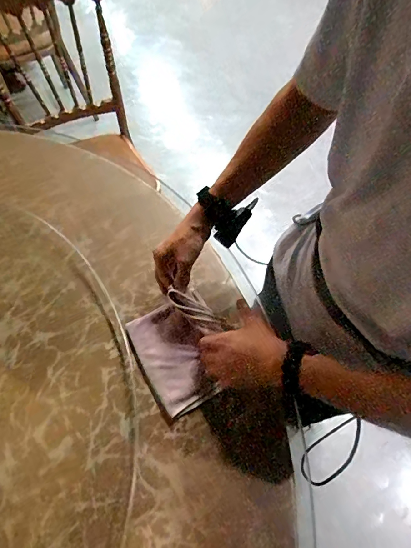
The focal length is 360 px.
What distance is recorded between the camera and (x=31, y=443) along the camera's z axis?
0.556 metres

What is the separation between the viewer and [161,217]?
77.5 cm

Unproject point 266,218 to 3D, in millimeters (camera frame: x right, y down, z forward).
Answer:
(132, -120, 781)

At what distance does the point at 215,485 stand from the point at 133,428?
14.9 centimetres

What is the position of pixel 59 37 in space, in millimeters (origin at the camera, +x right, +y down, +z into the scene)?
(-498, -808, 1225)

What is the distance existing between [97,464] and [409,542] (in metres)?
1.141

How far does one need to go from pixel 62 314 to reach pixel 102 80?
1028 mm

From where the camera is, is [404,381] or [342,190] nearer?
[404,381]

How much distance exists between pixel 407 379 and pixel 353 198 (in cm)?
19.5

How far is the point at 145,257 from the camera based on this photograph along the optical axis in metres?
0.725

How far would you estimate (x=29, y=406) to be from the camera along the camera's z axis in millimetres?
583

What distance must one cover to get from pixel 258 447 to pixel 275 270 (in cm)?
31.0

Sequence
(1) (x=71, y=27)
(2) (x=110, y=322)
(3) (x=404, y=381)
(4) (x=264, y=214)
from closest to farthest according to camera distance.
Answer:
1. (3) (x=404, y=381)
2. (2) (x=110, y=322)
3. (4) (x=264, y=214)
4. (1) (x=71, y=27)

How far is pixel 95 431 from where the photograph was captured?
1.846 ft

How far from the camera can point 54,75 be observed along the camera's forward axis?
2.187 meters

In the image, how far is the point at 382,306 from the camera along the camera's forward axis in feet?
1.257

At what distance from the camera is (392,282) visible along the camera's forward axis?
0.370 metres

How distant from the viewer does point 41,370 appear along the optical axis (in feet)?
2.005

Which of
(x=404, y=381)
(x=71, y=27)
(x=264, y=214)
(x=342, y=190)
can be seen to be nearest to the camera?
(x=404, y=381)

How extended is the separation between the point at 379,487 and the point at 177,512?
3.437 feet

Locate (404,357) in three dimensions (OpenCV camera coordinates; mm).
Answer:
(202, 85, 365)

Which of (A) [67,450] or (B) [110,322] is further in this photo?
(B) [110,322]

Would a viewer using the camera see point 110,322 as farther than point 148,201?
No
